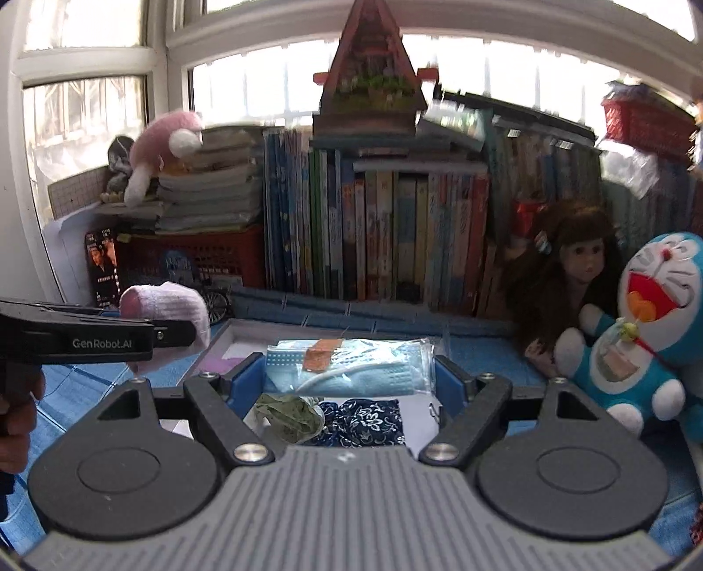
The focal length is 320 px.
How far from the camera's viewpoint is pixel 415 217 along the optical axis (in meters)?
0.520

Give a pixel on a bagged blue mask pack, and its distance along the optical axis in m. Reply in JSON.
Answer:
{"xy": [352, 365], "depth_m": 0.130}

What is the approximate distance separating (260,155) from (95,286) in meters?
0.450

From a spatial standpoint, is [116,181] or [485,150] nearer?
[485,150]

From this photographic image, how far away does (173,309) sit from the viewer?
7.91 inches

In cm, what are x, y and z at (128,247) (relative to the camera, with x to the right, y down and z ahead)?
(-46.8, -6.7, 58.3)

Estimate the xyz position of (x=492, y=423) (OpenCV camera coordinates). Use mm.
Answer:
(35, 35, 68)

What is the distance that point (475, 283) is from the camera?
50.5cm

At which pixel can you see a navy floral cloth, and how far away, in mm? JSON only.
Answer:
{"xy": [365, 420], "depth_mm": 300}

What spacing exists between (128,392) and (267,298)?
483 millimetres

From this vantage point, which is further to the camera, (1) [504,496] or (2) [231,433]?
(2) [231,433]

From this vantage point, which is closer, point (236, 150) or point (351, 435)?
point (351, 435)

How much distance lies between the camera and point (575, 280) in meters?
0.361

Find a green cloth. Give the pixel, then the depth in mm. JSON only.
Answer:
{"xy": [290, 415], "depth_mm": 284}

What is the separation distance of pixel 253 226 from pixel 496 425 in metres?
0.500

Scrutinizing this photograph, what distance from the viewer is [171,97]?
67.5 centimetres

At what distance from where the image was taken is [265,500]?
43mm

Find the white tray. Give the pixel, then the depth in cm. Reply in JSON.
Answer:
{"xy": [237, 330], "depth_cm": 45.8}

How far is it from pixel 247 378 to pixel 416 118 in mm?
464

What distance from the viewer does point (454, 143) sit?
43.9 centimetres

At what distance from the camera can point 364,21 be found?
0.430 meters
